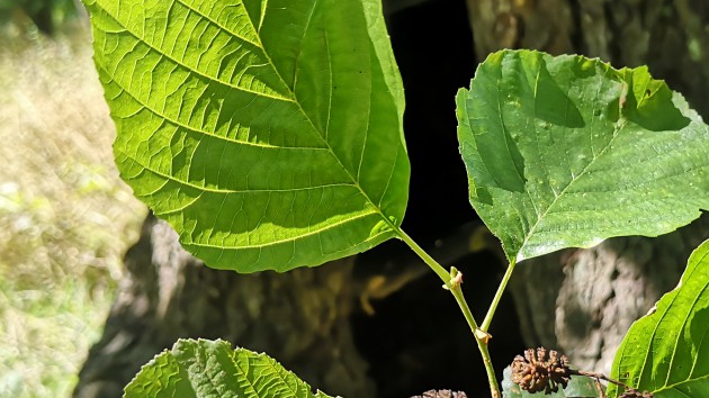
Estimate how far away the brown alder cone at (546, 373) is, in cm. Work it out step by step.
Edge pixels: (510, 373), (574, 373)
True size ≈ 3.3 cm
Size in pixels = 574 − 510 = 64 px
Focal length ≈ 930 px
Depth = focal length × true size / size in pixels = 930 × 3.3 / 64 = 48.0 cm
